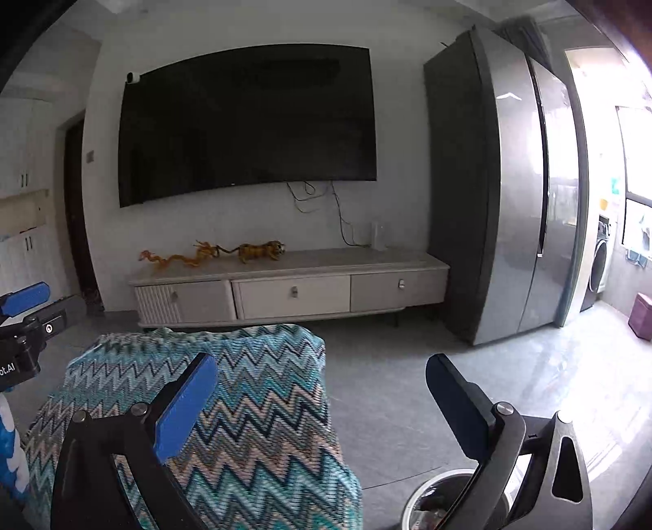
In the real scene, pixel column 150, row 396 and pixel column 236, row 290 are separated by 89.7cm, point to point.
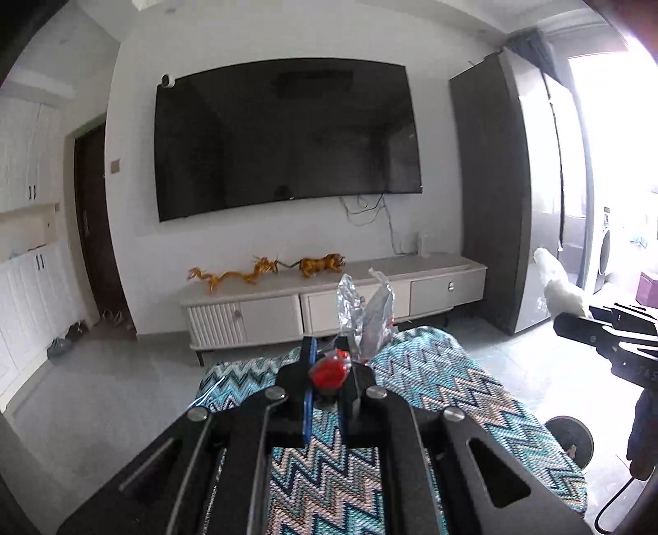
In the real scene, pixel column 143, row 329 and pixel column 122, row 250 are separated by 58.1cm, point to point.
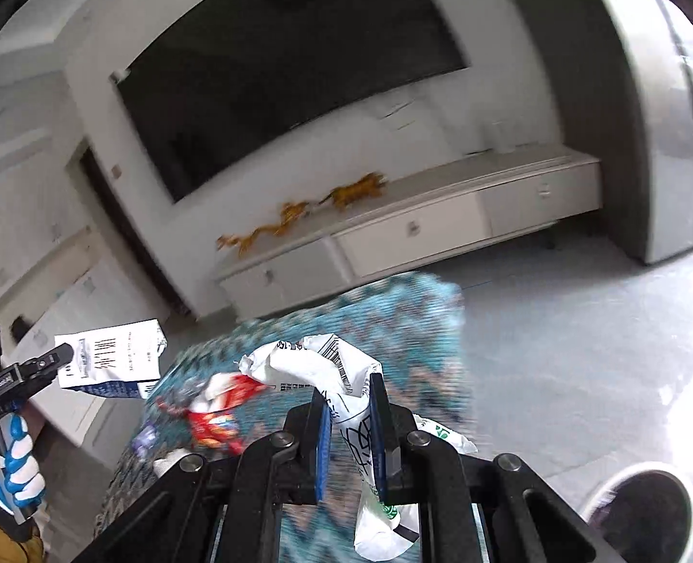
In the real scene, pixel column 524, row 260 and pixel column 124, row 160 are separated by 220.2cm, point to point.
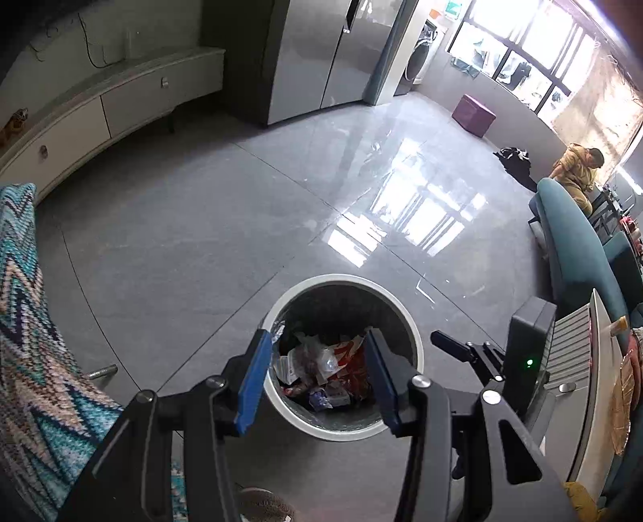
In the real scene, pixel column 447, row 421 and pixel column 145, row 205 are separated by 91.8cm, point to point.
